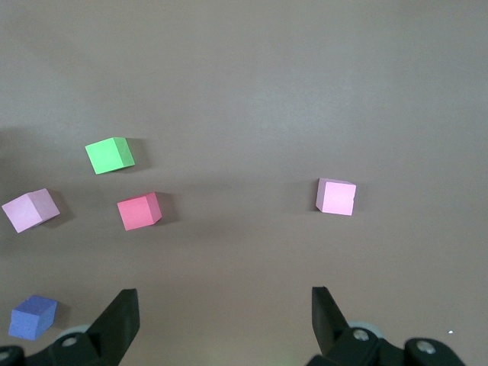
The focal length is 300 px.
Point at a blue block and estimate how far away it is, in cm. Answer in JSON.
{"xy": [33, 316], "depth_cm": 62.3}
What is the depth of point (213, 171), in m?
0.63
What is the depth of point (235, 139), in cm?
62.0
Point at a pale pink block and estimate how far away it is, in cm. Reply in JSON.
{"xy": [334, 194], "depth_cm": 57.2}
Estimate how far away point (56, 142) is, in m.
0.62
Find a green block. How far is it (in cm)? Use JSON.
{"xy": [109, 155], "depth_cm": 56.8}
